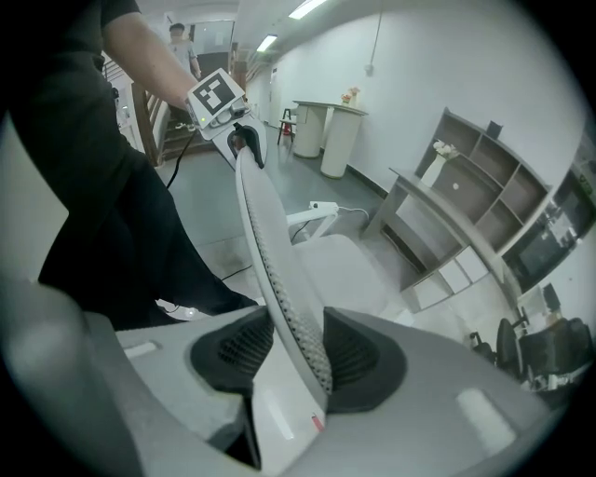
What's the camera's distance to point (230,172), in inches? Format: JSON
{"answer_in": 55.7}
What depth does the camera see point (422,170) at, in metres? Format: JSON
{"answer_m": 0.841}
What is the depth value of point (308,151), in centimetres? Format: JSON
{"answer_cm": 186.2}
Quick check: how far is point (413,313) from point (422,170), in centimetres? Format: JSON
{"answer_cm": 116.7}
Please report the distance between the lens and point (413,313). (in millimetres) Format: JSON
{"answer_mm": 875}
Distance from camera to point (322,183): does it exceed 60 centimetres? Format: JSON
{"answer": true}
